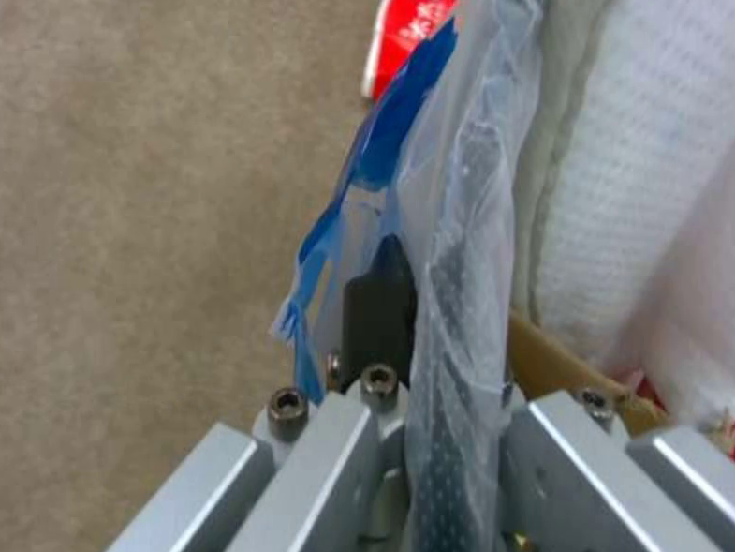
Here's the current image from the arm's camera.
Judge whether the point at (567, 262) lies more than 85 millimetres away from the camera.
Yes.
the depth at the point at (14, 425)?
33.8 centimetres.
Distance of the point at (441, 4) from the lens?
49.4 centimetres.
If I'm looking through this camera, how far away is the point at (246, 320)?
39.6 centimetres.
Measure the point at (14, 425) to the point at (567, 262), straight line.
39.1 centimetres.
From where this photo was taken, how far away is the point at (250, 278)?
40.8 centimetres.
